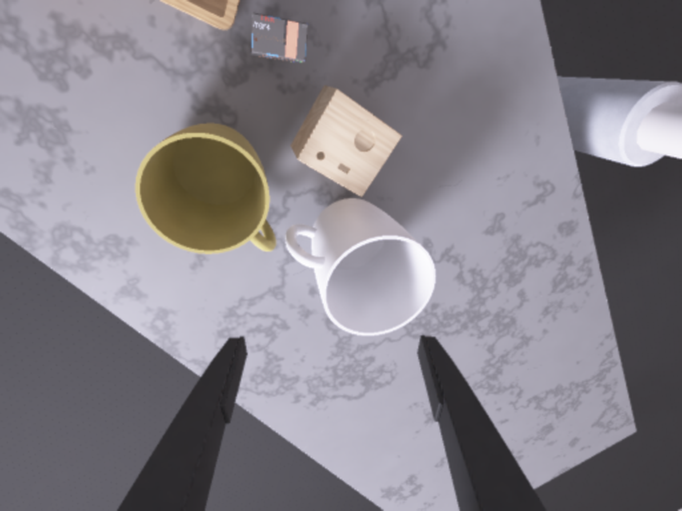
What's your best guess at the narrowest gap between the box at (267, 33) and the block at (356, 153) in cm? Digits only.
3
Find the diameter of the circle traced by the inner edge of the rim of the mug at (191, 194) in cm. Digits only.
9
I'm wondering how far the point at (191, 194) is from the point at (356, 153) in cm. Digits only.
16
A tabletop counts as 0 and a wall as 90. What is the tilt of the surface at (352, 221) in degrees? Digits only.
88
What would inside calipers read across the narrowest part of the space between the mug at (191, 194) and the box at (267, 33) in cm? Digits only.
6
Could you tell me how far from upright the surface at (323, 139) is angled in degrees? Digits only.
90
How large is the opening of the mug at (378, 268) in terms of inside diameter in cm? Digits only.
9
